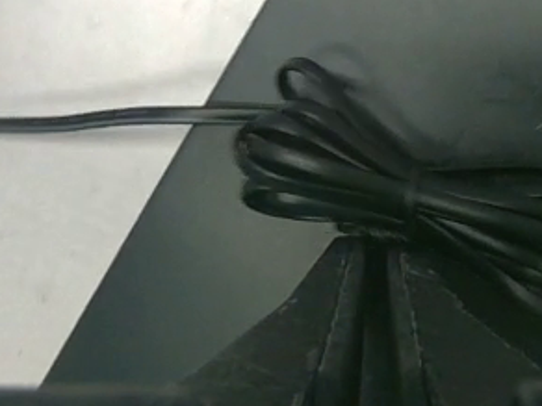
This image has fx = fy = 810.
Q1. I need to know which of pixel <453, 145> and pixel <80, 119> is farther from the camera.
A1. pixel <80, 119>

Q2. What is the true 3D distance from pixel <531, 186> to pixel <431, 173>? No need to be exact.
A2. around 2 centimetres

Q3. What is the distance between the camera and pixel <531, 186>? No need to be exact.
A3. around 14 centimetres

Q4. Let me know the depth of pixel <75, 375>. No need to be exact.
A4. around 18 centimetres

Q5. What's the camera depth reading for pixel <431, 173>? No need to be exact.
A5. around 14 centimetres

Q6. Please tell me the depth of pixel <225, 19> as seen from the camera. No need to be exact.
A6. around 18 centimetres

